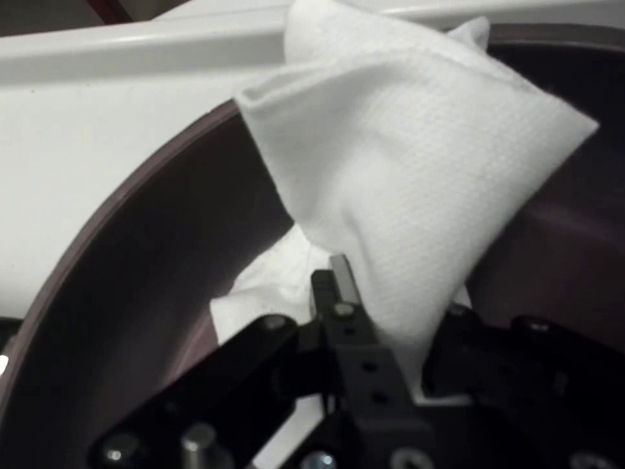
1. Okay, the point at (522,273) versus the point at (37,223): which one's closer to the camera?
Between the point at (522,273) and the point at (37,223), the one that comes first in depth is the point at (522,273).
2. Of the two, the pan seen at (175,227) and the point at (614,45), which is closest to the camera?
Of the pan seen at (175,227) and the point at (614,45), nearest the camera position is the point at (614,45).
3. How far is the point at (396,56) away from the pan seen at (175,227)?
distance from the point at (396,56) to the pan seen at (175,227) is roughly 112 millimeters
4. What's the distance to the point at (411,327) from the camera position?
From the look of it, the point at (411,327) is 133 millimeters from the camera.
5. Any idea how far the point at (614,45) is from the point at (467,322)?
The real-world distance between the point at (614,45) and the point at (467,322) is approximately 87 millimeters.
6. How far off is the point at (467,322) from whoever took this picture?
The estimated depth of the point at (467,322) from the camera is 129 millimeters.
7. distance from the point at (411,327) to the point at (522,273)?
The real-world distance between the point at (411,327) and the point at (522,273) is approximately 72 millimeters.
